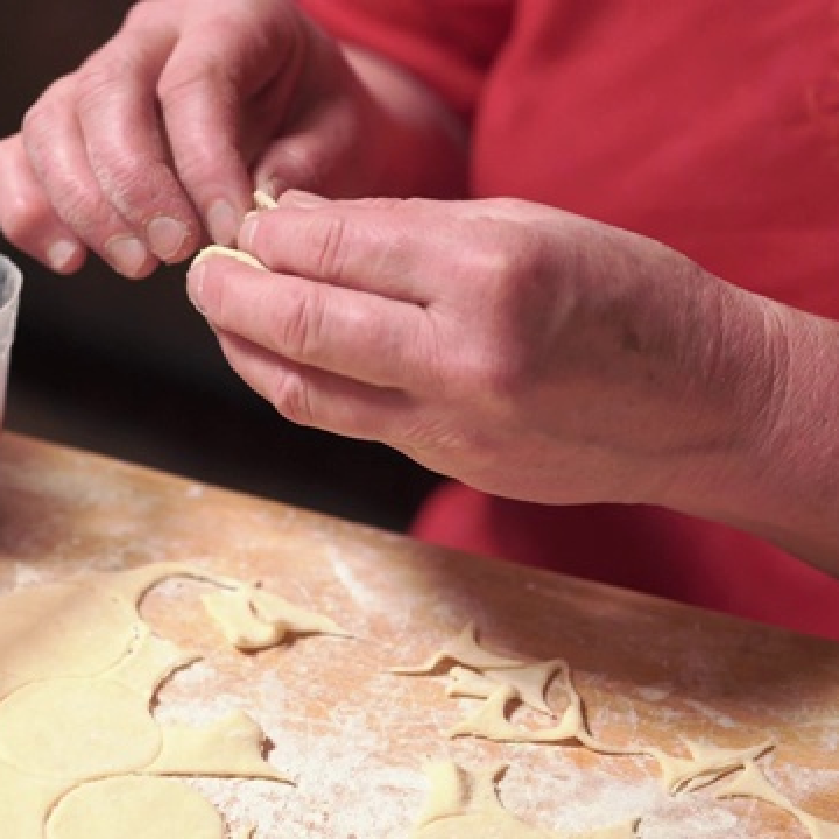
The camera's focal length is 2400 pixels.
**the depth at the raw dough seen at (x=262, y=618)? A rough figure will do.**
0.67 metres.

